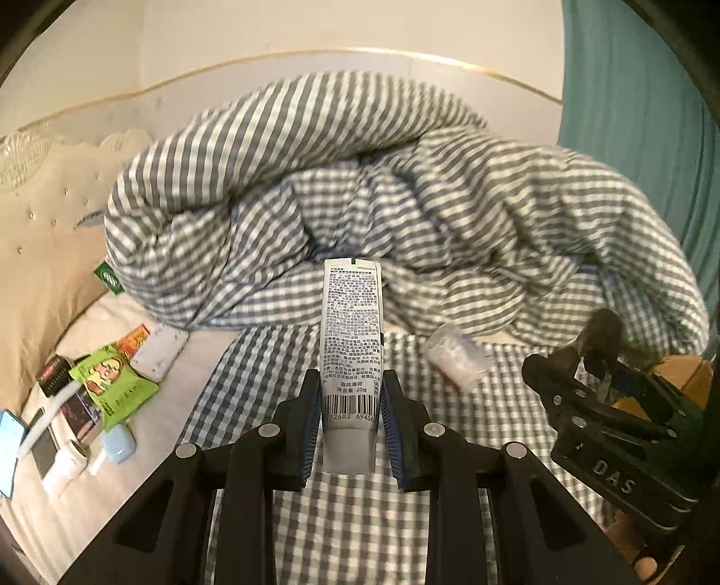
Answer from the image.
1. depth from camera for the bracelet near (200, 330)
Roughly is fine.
not in this picture
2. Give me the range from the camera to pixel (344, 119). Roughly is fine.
about 0.28 meters
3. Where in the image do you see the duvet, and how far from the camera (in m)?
(405, 198), 0.37 meters
